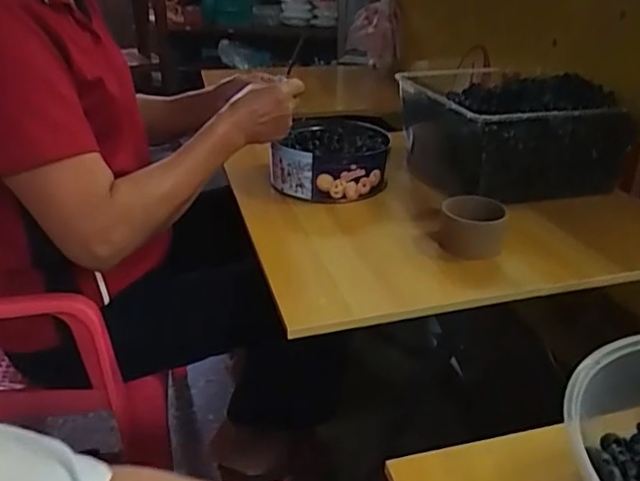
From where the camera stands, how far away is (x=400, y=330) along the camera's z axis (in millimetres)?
1171

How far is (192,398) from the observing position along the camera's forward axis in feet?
4.236

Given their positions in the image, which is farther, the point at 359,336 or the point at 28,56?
the point at 359,336

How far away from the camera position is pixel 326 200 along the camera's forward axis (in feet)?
2.901

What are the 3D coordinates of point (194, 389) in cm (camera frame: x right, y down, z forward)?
(-29.4, 35.0, 132.6)

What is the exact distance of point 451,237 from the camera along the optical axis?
2.449 ft

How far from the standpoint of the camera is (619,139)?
887mm

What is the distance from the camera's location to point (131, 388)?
34.01 inches

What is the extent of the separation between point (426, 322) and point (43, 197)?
0.760 m

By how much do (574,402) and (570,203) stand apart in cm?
59.2

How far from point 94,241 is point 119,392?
316 millimetres

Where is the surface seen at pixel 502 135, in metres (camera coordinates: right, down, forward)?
(0.262, -0.150, 0.813)

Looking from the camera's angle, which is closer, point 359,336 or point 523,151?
point 523,151

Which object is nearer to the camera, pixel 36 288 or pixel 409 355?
pixel 36 288

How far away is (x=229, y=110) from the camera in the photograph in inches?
30.25

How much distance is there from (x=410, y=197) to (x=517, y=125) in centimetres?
19.6

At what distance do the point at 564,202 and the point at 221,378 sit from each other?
0.901m

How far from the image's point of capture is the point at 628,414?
0.476 m

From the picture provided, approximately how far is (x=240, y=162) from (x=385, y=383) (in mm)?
566

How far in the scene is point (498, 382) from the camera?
114.5cm

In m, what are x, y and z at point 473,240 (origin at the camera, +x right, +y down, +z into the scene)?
(0.197, 0.000, 0.726)

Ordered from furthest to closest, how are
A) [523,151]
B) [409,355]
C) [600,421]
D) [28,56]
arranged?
[409,355] > [523,151] > [28,56] > [600,421]

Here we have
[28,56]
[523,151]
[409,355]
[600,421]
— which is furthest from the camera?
[409,355]
